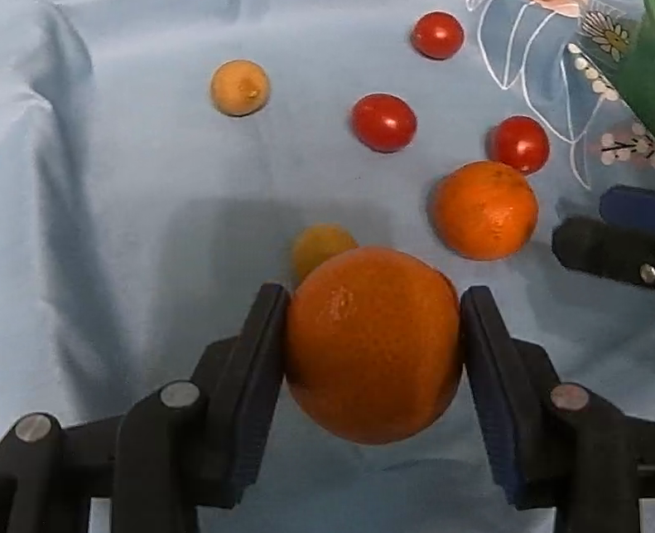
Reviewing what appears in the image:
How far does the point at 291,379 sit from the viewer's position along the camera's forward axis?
0.108 metres

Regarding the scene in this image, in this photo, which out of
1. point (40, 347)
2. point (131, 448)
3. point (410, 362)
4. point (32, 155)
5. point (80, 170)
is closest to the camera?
point (131, 448)

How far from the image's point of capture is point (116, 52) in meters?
0.230

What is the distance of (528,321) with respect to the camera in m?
0.198

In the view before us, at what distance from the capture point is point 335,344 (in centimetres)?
10.0

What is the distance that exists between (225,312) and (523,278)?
0.406 feet

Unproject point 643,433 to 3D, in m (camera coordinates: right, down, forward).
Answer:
(0.052, 0.031, 0.072)

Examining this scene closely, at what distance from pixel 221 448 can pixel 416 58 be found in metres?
0.248

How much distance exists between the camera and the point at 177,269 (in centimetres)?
18.9

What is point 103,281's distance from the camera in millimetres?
180

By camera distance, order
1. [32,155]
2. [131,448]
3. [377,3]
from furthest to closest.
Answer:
1. [377,3]
2. [32,155]
3. [131,448]

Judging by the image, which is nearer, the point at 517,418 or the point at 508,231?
the point at 517,418

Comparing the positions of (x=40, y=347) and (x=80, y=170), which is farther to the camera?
(x=80, y=170)

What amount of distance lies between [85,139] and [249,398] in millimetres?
172

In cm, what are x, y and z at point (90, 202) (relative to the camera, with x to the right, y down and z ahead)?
(-9.9, -2.3, 19.4)

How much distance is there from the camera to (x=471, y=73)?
0.268m

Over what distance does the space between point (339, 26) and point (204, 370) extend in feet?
0.747

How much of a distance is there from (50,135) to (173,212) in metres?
0.060

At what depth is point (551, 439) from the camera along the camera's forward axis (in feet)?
0.239

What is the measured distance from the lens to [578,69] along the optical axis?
0.241 meters

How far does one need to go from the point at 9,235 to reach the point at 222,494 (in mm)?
137

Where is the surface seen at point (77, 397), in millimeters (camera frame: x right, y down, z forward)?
(-75, 42, 136)

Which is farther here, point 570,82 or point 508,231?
point 570,82
